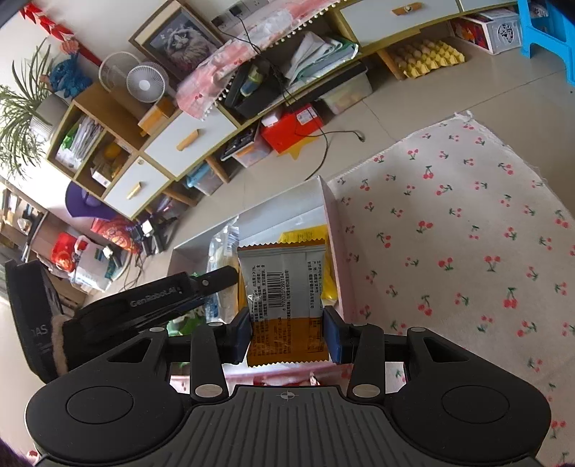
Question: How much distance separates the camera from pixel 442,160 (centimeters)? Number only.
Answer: 24.1

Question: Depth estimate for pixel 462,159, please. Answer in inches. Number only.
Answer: 8.8

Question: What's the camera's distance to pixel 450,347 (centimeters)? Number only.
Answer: 7.1

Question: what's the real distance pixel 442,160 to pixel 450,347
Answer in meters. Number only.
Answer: 0.239

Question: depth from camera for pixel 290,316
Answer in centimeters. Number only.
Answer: 12.7

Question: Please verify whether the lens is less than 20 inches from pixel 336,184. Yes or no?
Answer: Yes

